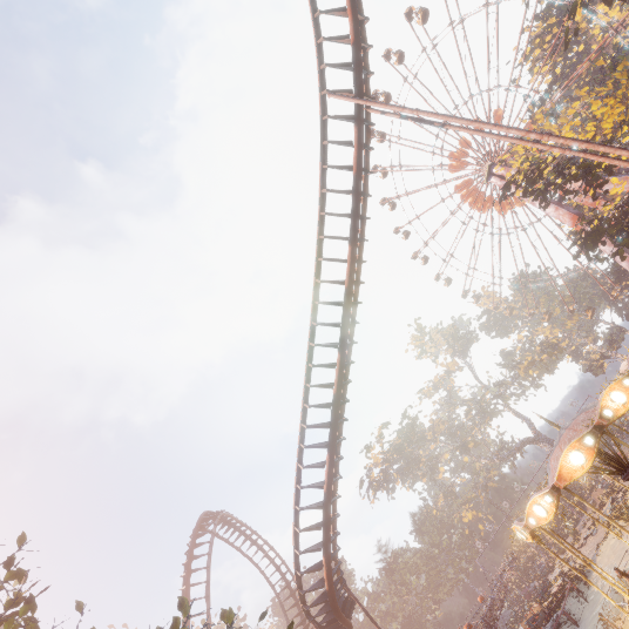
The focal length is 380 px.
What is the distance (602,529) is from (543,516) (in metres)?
28.4

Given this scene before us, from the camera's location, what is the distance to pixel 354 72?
13.7m

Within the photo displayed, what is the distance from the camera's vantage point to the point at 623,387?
10003mm

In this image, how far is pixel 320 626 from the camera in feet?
62.9

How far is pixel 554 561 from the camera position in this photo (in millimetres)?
39525

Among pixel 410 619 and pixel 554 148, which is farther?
pixel 410 619

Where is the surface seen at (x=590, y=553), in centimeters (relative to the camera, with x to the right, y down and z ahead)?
(2082, 1791, 2699)

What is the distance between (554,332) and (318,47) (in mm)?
71588

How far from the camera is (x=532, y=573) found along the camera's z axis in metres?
47.3

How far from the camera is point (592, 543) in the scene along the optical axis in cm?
2876

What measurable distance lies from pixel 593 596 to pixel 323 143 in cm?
2911

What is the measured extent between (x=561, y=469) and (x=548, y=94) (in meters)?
70.4

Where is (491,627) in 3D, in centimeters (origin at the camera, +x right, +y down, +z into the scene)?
(1243, 2185, 2556)

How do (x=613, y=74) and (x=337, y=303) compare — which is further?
(x=613, y=74)

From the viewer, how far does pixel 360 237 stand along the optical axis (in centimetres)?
1618

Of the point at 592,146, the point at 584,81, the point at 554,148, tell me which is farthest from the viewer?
the point at 584,81

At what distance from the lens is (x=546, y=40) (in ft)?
179

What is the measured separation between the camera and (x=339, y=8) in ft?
43.7

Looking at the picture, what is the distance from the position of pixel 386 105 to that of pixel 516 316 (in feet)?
243

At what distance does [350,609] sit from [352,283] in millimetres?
17795

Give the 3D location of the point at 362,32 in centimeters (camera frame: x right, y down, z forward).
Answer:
(190, -1097, 1450)

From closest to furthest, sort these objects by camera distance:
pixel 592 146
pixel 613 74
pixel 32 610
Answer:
pixel 32 610 → pixel 592 146 → pixel 613 74

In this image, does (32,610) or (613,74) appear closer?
(32,610)
